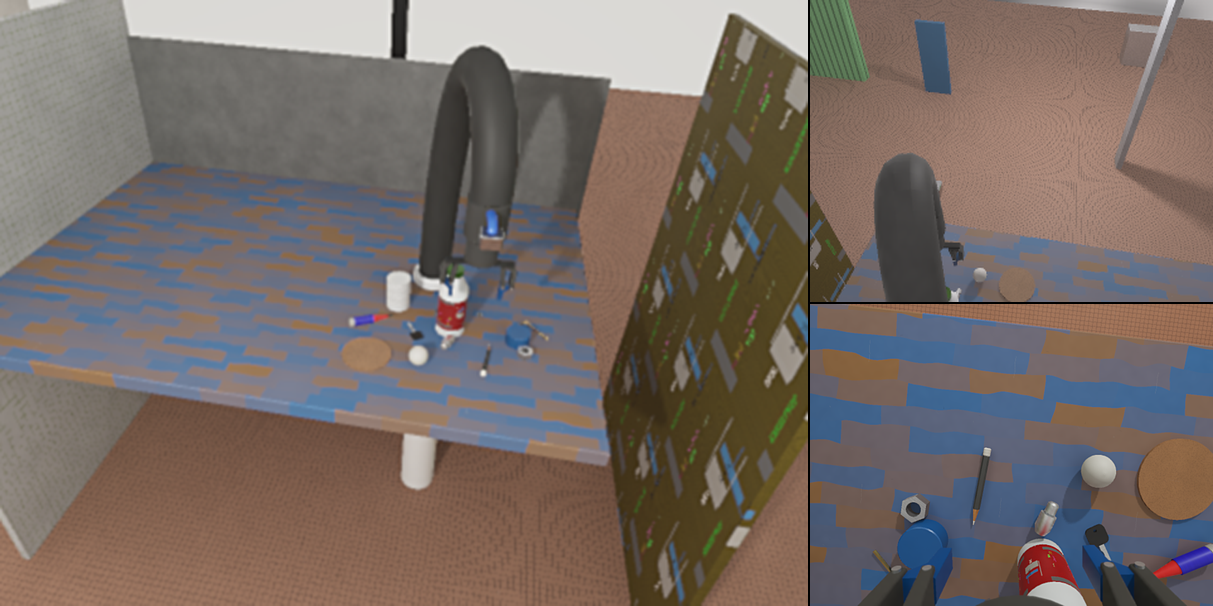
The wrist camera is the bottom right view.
Relative to the camera, the cylinder at 921,542 sits at a depth of 25.8 cm.
Relative to the camera, the bottle at 1046,574 sits at a depth of 21.3 cm.
The 3D distance between the plug at 1046,519 and the coaster at 1177,479 comes to 15.4 cm.
